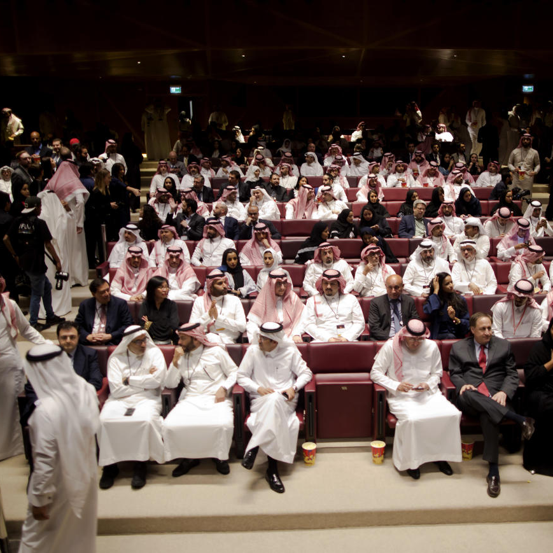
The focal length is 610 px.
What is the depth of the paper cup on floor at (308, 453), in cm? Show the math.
Opposite edges: (309, 441), (309, 465)
True span ≈ 18.0 cm
Span in the image = 465 - 441 = 24 px
Distance = focal length * true span / span in the image = 610 * 18.0 / 24 = 457.5 cm
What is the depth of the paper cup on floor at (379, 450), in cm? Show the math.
Opposite edges: (378, 439), (378, 464)
True span ≈ 18.4 cm
Span in the image = 464 - 439 = 25 px
Distance = focal length * true span / span in the image = 610 * 18.4 / 25 = 449.0 cm
